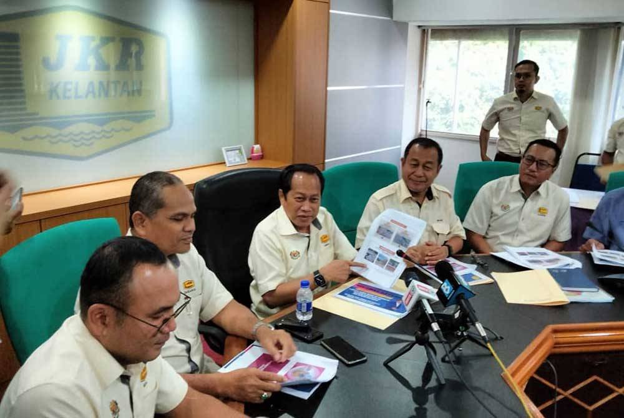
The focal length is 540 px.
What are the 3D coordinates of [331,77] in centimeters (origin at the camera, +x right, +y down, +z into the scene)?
(17, -112, 455)

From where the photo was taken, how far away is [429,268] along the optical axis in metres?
2.37

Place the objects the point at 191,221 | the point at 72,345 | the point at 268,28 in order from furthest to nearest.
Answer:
the point at 268,28 → the point at 191,221 → the point at 72,345

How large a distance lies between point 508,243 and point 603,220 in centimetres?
49

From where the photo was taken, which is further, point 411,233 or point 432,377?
point 411,233

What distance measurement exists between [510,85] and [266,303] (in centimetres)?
450

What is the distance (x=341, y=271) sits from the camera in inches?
84.4

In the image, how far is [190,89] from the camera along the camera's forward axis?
3885 mm

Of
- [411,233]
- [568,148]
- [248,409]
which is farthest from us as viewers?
[568,148]

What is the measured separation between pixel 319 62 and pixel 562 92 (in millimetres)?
2726

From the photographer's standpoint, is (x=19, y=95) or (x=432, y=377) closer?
(x=432, y=377)

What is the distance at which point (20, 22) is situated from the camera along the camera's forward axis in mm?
2854

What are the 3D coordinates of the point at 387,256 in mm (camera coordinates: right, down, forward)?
(304, 193, 2166)

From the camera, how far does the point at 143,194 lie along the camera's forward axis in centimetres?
173

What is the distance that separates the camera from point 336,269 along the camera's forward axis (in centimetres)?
214

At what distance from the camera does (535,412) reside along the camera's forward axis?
139 centimetres

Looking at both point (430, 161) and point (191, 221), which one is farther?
point (430, 161)

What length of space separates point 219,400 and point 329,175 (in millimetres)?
1622

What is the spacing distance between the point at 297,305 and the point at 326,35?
3.07 meters

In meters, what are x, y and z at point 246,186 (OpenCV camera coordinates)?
(-0.28, -0.10, 2.29)

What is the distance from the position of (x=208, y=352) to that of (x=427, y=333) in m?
0.91

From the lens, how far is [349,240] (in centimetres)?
297

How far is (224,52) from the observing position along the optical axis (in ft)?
13.3
